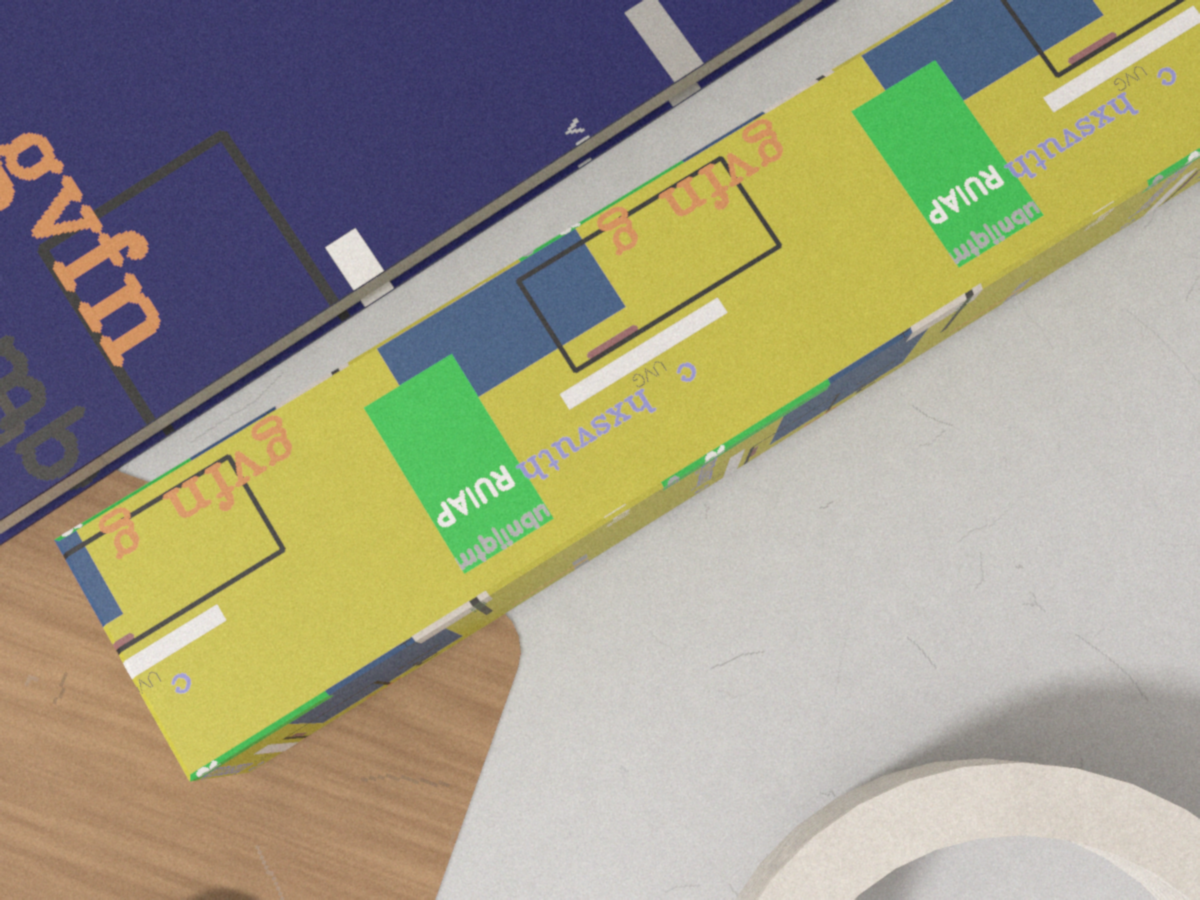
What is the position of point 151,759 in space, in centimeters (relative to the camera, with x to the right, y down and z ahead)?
(-7.5, 5.2, 26.1)

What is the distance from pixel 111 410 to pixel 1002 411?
15.1cm

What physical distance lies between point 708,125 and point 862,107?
0.045 meters

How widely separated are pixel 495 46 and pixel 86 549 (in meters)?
0.109

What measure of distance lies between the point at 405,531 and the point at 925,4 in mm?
137

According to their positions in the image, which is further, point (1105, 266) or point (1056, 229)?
point (1105, 266)

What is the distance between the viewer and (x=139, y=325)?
26.1 centimetres

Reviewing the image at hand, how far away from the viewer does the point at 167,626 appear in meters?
0.227

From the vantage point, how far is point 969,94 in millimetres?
238

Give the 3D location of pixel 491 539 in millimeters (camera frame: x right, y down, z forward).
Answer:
(-16, 13, 228)

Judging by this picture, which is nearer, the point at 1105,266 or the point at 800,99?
the point at 800,99

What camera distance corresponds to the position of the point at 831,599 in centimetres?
26.3

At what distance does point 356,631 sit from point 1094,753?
124mm

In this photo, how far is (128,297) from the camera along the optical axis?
0.859 feet

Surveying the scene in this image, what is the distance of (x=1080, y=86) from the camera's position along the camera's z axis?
23.8cm

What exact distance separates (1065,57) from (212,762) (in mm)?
166

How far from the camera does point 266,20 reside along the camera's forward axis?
10.61 inches

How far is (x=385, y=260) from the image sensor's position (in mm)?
262

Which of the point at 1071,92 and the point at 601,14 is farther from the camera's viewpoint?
the point at 601,14

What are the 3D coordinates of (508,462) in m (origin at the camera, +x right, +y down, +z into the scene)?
(-0.014, 0.002, 0.230)

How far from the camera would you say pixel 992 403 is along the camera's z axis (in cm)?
26.8
